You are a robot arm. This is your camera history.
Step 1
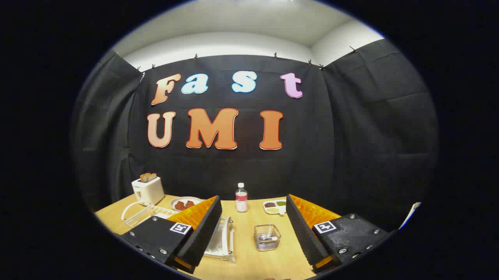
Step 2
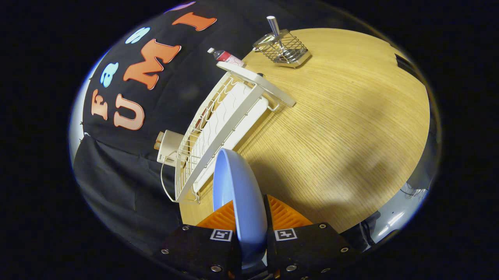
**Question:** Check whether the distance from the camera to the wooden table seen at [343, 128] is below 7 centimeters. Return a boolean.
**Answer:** false

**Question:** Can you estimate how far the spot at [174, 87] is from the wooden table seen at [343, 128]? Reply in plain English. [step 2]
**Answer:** approx 82.8 centimeters

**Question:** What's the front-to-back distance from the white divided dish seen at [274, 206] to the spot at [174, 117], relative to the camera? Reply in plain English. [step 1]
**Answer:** Roughly 17.3 centimeters farther from the camera.

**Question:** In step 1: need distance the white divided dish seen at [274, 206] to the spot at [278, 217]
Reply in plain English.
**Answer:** Just about 8.6 centimeters.

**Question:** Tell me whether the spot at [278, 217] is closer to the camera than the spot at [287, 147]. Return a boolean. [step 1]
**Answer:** true

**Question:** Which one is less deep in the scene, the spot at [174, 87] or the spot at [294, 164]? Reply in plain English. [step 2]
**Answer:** Pretty sure it's the spot at [294, 164].

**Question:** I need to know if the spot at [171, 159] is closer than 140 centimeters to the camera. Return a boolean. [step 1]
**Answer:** true

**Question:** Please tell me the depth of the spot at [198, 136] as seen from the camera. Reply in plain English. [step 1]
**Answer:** Estimated at 79.1 centimeters.

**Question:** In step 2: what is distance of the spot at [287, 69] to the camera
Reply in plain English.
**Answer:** Close to 26.2 centimeters.

